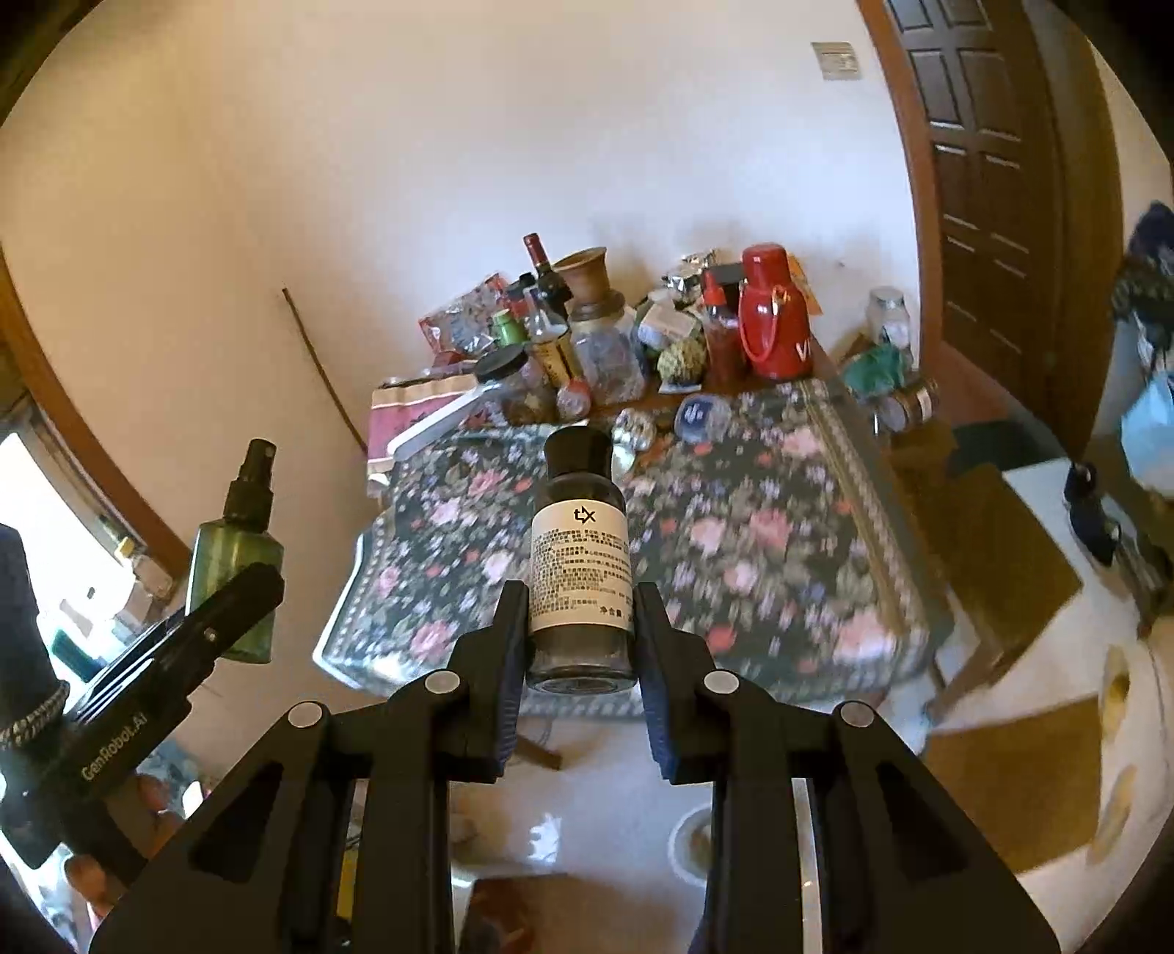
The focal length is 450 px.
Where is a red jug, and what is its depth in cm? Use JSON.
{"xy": [772, 310], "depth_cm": 53.5}
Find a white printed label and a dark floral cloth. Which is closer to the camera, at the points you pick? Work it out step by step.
White printed label: at (580, 564), depth ≈ 11.1 cm
Dark floral cloth: at (768, 538), depth ≈ 43.5 cm
Depths: 11.1 < 43.5
Answer: white printed label
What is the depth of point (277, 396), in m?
0.975
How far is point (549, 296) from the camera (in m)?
0.733
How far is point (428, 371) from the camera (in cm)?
86.6
